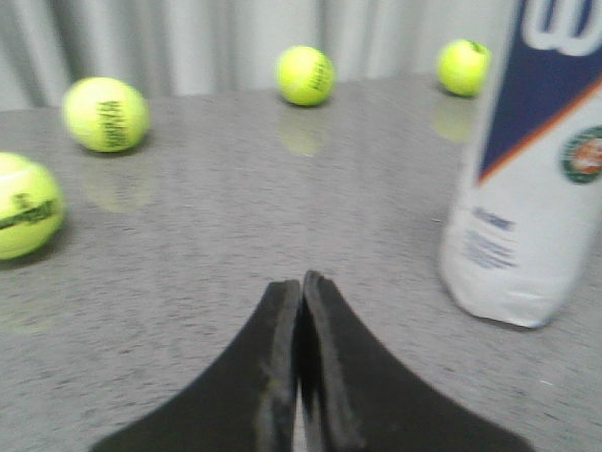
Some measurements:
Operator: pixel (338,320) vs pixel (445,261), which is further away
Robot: Pixel (445,261)
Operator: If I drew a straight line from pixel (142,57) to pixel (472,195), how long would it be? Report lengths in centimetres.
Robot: 45.9 centimetres
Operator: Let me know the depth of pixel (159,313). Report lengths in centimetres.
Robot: 29.6 centimetres
